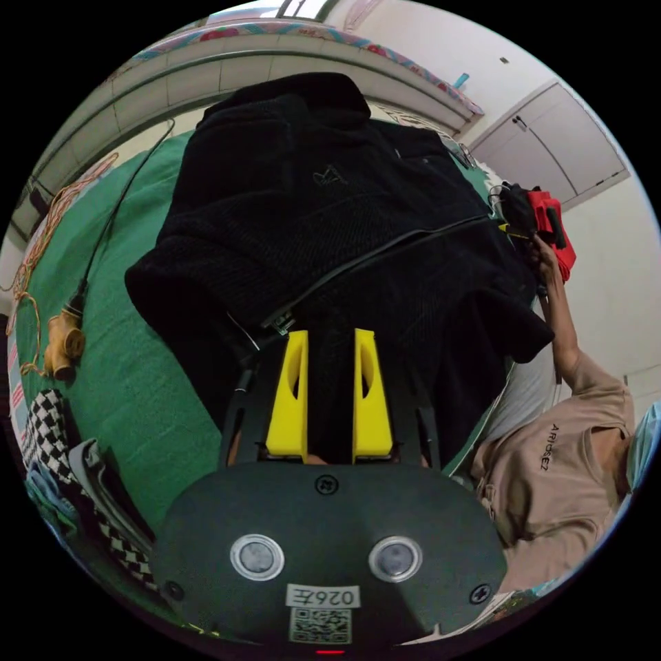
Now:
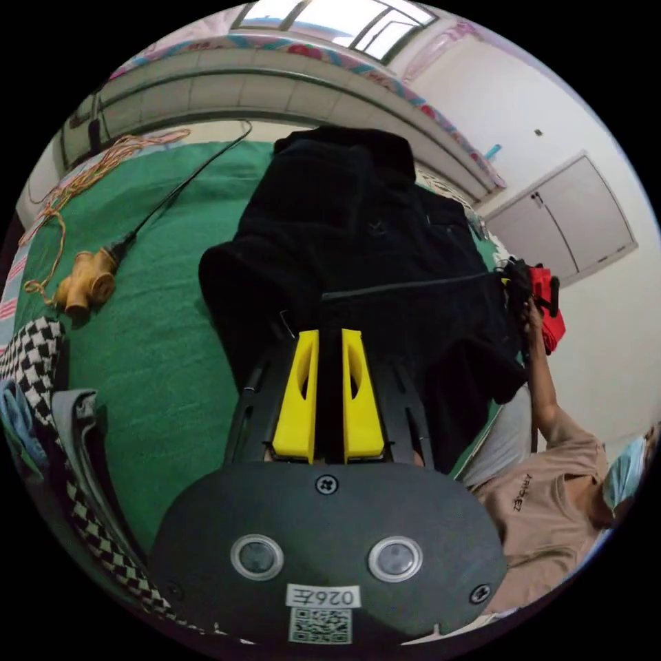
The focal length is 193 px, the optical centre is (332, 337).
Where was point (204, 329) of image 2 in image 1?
[160, 351]
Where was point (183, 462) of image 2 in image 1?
[182, 480]
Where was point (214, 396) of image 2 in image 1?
[186, 415]
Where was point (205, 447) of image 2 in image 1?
[195, 464]
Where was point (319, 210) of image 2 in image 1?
[241, 179]
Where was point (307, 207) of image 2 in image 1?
[227, 182]
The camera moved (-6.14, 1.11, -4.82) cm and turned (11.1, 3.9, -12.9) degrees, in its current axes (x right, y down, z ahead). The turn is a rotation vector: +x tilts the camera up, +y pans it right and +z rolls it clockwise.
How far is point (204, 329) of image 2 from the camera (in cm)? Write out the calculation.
Same point in image 1: (160, 351)
Lens distortion: too large to triangulate
Depth by eye ~ 20.6 cm
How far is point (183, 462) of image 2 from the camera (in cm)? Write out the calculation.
Same point in image 1: (182, 480)
Lens distortion: too large to triangulate
Depth by eye ~ 15.7 cm
